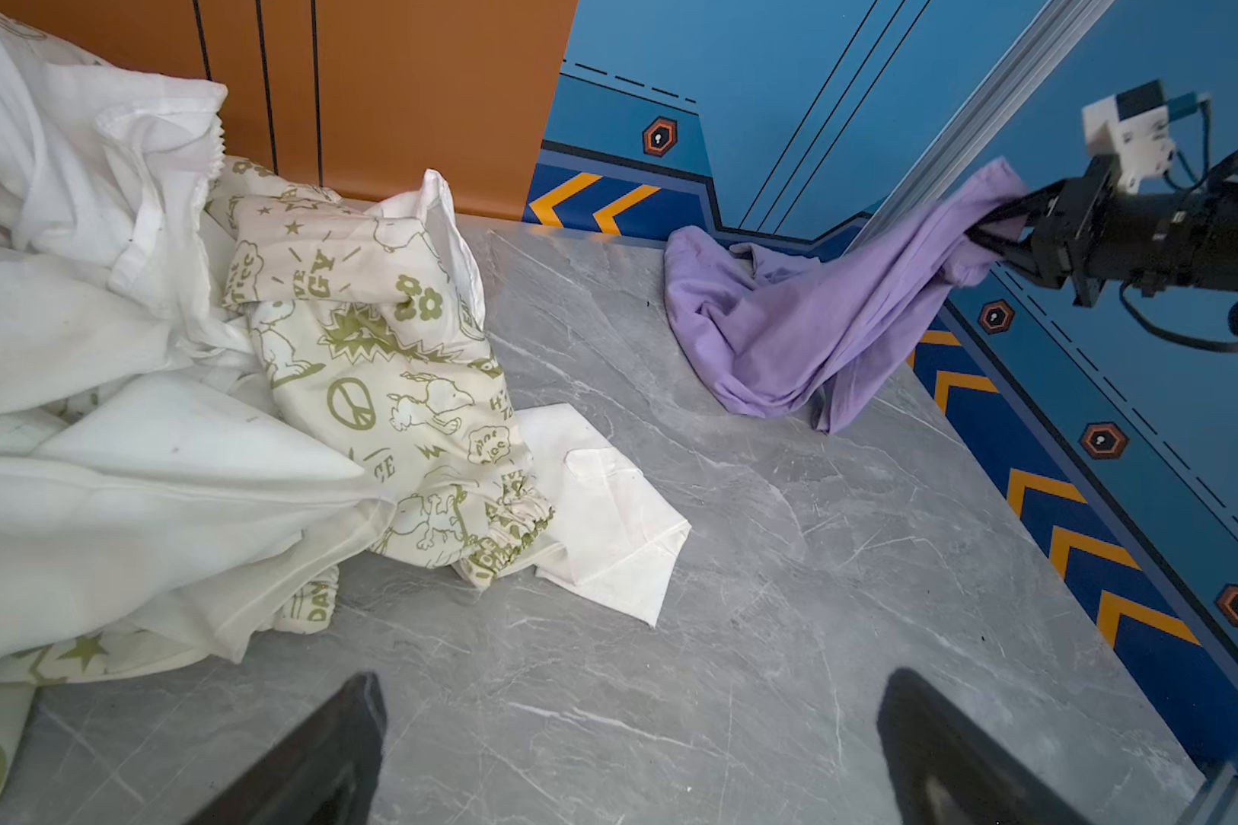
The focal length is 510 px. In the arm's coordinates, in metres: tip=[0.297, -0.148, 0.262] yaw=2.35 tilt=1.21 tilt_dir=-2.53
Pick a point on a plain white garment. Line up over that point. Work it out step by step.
Plain white garment: pixel (607, 548)
Where the gripper would land: (442, 820)
Offset right in the picture ~ 0.082 m
Offset up in the picture ~ 0.154 m
Picture right, in the arm's axes = (cos(yaw), sin(yaw)) = (cos(2.35), sin(2.35)) = (-0.703, 0.711)
Picture up, in the arm's axes = (-sin(yaw), cos(yaw)) = (-0.711, -0.703)
Move = offset right * picture right + offset up * picture up = 0.082 * (-0.703, 0.711) + 0.154 * (-0.711, -0.703) = (-0.167, -0.050) m
Goal = tip + move = (0.297, -0.148) + (-0.167, -0.050) = (0.130, -0.198) m
Distance to move = sqrt((-0.167)**2 + (-0.050)**2) = 0.174 m
Already lined up (within 0.02 m)? 0.174 >= 0.02, so no
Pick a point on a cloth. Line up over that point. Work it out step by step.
Cloth: pixel (358, 288)
Where the gripper would land: (442, 820)
Offset right in the picture ~ -0.103 m
Offset up in the picture ~ 0.190 m
Picture right, in the arm's axes = (cos(yaw), sin(yaw)) = (cos(2.35), sin(2.35)) = (-0.703, 0.711)
Picture up, in the arm's axes = (-sin(yaw), cos(yaw)) = (-0.711, -0.703)
Move = offset right * picture right + offset up * picture up = -0.103 * (-0.703, 0.711) + 0.190 * (-0.711, -0.703) = (-0.063, -0.207) m
Goal = tip + move = (0.297, -0.148) + (-0.063, -0.207) = (0.234, -0.355) m
Distance to move = sqrt((-0.063)**2 + (-0.207)**2) = 0.216 m
Already lined up (within 0.02 m)? 0.216 >= 0.02, so no
